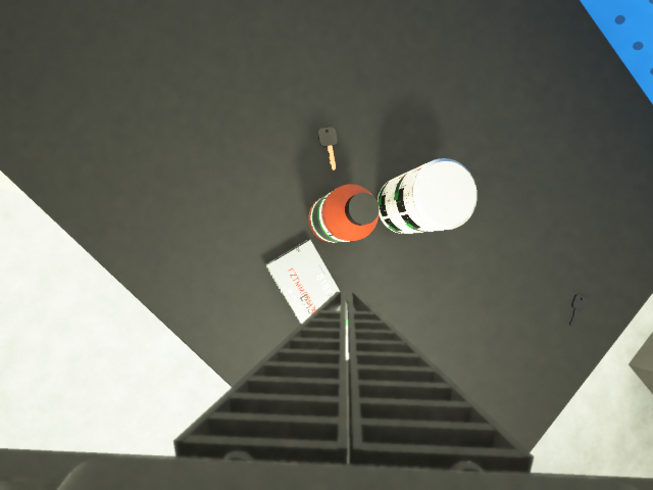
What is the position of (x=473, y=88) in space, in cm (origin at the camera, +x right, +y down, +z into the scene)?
(20.3, -21.6, 52.5)

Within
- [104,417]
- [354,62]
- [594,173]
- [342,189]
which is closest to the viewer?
[342,189]

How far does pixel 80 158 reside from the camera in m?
0.412

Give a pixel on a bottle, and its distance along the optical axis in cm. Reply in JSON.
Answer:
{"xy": [344, 214], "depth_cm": 36.7}

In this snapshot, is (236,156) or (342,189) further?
(236,156)

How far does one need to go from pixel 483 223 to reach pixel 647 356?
139.5 centimetres

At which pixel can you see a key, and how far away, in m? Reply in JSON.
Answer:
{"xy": [329, 142], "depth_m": 0.473}

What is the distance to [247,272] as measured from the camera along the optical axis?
0.451 meters

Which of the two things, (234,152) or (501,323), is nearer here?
(234,152)

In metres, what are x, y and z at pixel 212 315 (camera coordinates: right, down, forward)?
(-0.132, 0.082, 0.441)

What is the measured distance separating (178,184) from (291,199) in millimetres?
131

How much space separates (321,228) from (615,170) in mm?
485

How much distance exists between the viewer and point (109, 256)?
41.7 cm

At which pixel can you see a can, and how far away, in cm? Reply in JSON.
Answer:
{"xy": [429, 198], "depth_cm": 38.6}

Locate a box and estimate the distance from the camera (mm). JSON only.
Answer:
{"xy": [304, 281], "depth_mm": 446}

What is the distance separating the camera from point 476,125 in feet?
1.725

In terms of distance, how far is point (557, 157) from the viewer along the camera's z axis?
556 mm

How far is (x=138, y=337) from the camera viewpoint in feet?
3.465

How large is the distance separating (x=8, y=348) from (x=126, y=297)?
30.3 cm

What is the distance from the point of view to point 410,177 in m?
0.403

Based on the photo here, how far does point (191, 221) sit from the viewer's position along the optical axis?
43.7 centimetres
